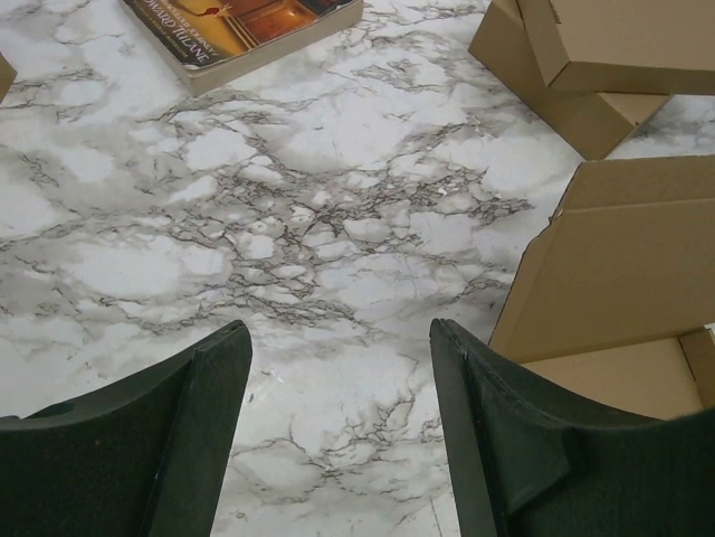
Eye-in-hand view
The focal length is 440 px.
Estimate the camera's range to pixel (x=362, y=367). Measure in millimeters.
333mm

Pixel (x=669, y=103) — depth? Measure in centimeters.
50.1cm

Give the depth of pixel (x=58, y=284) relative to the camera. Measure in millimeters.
315mm

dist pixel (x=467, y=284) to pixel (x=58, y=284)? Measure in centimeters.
31.6cm

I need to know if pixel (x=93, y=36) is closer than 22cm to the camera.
no

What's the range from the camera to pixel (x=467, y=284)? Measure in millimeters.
373mm

